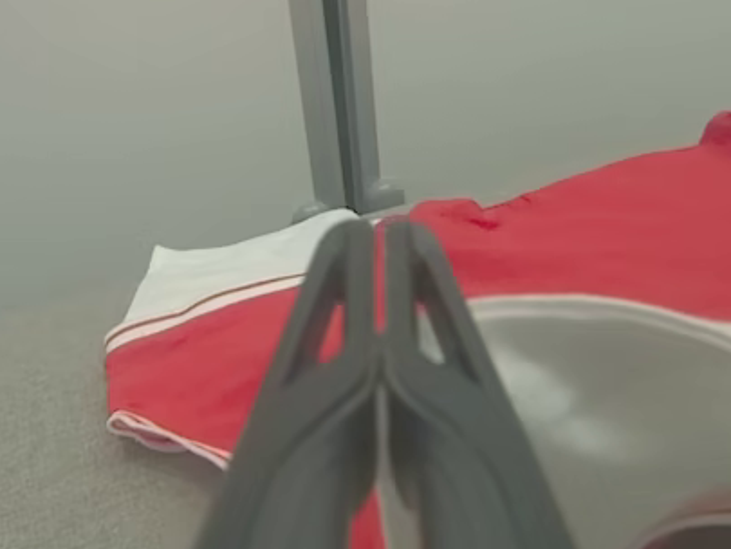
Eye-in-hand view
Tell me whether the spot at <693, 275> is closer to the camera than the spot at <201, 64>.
yes
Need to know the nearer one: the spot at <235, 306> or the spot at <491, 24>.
The spot at <235, 306>, I think.
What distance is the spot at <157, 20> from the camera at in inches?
Around 27.4 inches.
